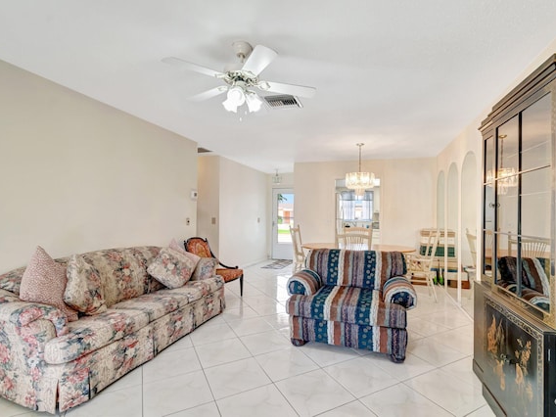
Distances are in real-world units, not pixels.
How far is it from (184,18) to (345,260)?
266 centimetres

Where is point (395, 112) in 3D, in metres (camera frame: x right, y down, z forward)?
(1.34, -1.09, 3.15)

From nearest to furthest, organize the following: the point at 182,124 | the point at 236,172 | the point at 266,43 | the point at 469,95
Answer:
the point at 266,43, the point at 469,95, the point at 182,124, the point at 236,172

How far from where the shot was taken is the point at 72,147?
2.85m

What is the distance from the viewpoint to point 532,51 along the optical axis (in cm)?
194

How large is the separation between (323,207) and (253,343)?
3.86 m

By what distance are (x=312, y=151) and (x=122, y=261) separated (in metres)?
3.54

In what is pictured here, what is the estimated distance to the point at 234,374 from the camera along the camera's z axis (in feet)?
7.59

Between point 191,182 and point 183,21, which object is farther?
point 191,182

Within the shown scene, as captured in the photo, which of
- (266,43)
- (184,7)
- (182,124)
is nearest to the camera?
(184,7)

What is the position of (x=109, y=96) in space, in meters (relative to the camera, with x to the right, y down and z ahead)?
(-1.70, -1.14, 2.94)

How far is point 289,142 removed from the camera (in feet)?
15.1

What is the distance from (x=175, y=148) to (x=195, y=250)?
1.55 meters

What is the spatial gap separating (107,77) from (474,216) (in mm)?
4130

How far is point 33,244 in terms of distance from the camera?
2.51 metres

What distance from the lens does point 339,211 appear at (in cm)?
617

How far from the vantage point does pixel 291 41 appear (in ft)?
6.25

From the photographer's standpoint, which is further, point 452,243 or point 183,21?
point 452,243

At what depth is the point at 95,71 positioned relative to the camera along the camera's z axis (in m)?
2.43

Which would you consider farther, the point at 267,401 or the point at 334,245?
the point at 334,245

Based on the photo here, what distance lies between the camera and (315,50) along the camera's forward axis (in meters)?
2.00

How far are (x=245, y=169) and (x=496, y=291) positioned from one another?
5604 millimetres

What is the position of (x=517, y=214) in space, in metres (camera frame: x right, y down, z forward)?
(1.48, 0.04, 1.70)
